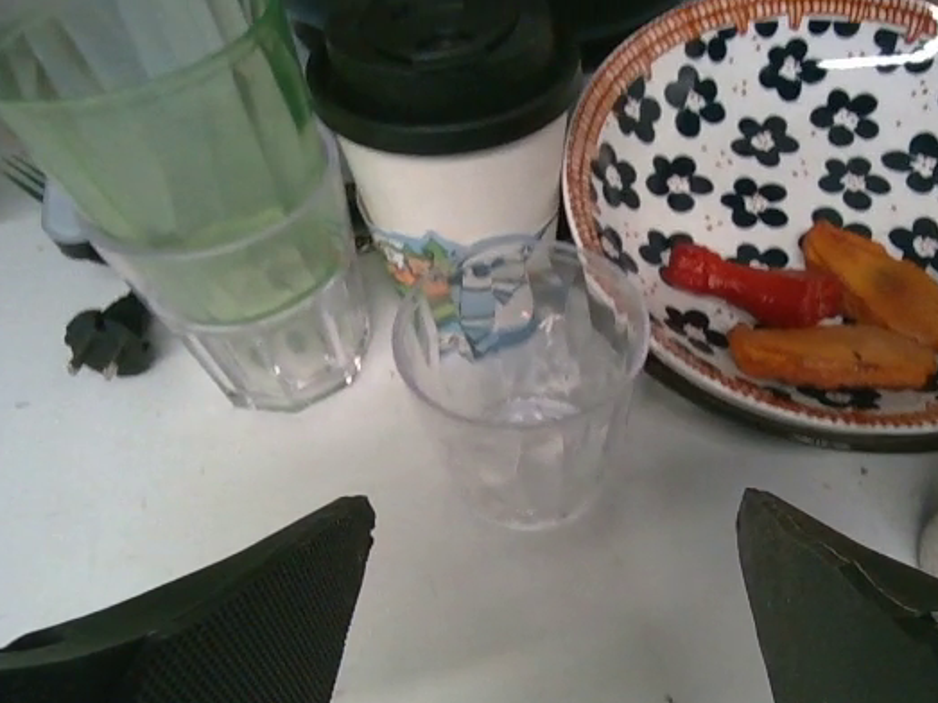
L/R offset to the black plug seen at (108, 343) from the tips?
17.2 centimeters to the left
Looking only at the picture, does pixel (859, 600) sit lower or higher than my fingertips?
lower
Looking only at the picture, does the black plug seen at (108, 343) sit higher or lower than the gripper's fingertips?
higher
